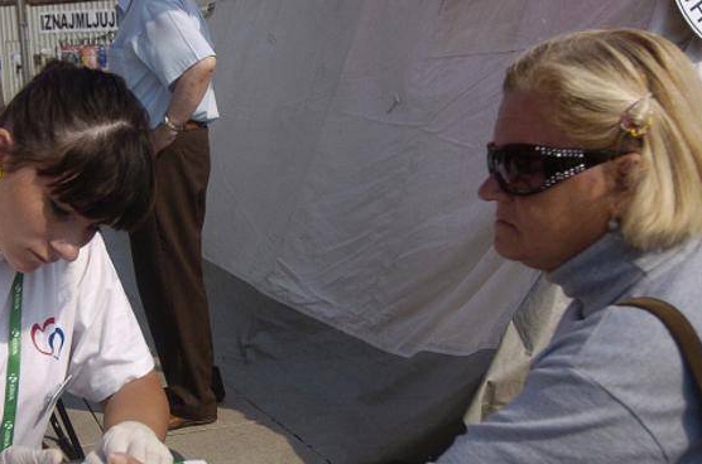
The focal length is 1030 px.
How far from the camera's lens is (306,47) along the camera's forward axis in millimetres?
6357

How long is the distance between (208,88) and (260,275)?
228 cm

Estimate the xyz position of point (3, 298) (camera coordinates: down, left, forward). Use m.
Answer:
(0.11, 0.57, 1.66)

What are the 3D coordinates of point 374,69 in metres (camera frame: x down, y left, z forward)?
(-0.84, -0.12, 5.40)

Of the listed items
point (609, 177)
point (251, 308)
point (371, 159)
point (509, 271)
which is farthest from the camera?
point (251, 308)

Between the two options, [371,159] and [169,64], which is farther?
[371,159]

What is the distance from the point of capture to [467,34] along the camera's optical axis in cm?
457

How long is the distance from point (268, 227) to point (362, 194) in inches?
52.2

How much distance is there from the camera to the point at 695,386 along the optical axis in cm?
122

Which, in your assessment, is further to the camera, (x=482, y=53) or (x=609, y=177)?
(x=482, y=53)

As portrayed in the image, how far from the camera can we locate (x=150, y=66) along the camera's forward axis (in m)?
4.00

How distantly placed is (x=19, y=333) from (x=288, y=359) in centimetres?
355

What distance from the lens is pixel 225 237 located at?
7.10 meters

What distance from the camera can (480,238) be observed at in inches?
156

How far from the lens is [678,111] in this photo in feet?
4.52

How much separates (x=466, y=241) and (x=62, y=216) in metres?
2.66

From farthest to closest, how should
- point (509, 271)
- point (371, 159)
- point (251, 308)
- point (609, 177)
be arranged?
point (251, 308) > point (371, 159) > point (509, 271) > point (609, 177)

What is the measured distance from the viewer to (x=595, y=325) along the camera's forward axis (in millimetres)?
1266

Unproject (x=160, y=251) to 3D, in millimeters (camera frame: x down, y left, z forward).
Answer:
(79, 765, 4127)

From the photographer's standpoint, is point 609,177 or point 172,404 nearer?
point 609,177

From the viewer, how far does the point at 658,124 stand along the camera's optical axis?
1.37 meters

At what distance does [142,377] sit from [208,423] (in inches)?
96.1

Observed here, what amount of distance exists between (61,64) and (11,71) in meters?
25.5
